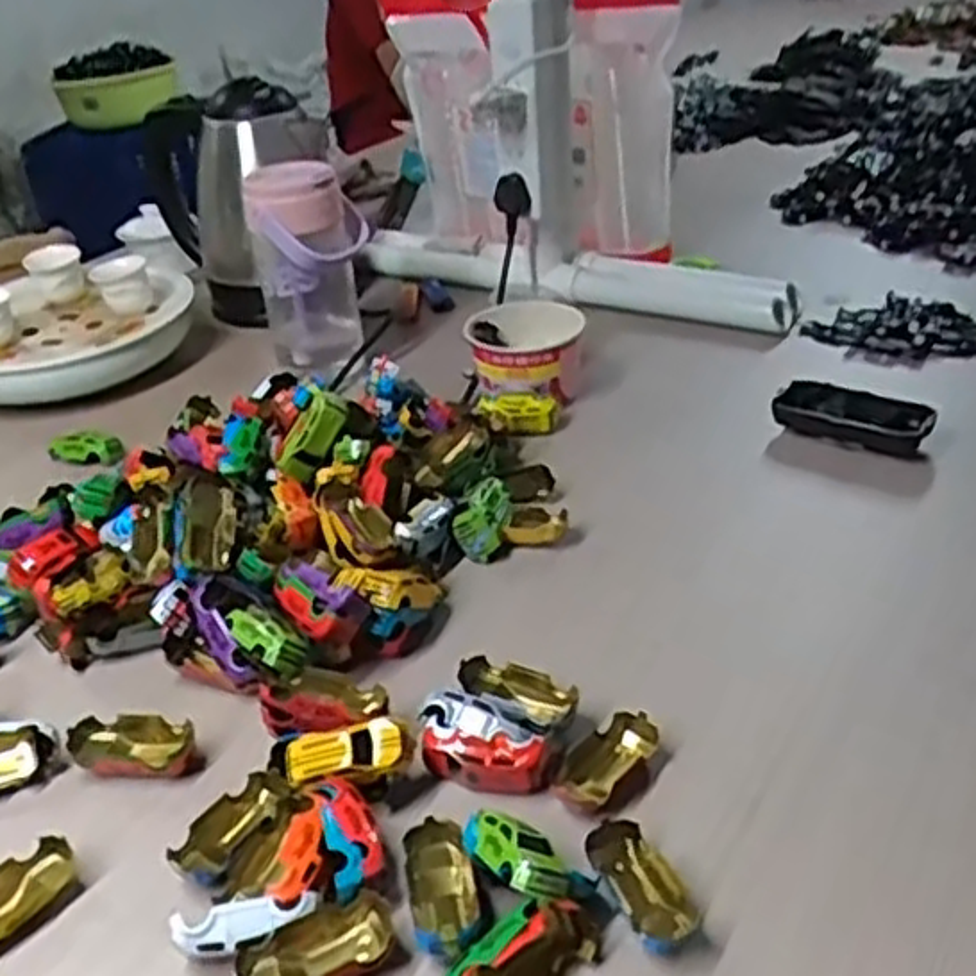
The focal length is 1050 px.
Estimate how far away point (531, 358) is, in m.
0.828
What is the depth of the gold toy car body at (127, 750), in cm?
55.5
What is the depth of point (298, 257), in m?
0.855
